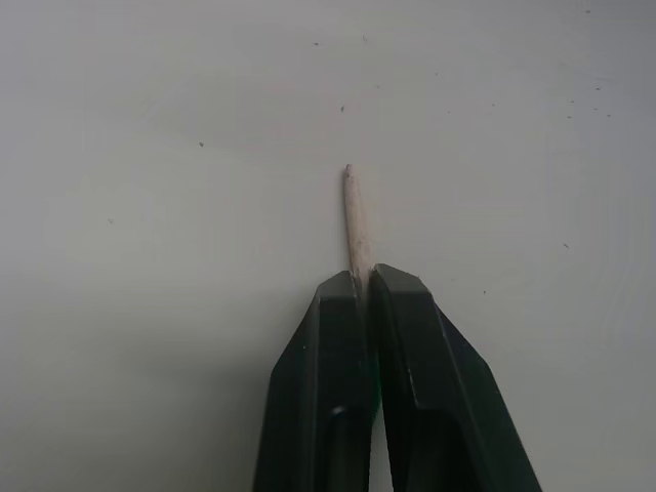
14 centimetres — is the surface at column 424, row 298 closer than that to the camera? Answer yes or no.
yes
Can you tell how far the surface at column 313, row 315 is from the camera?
7.4 centimetres
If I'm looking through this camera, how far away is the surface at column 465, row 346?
6.9 centimetres
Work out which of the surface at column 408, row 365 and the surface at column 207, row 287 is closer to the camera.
the surface at column 408, row 365
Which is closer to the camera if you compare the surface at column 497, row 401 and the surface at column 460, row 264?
the surface at column 497, row 401
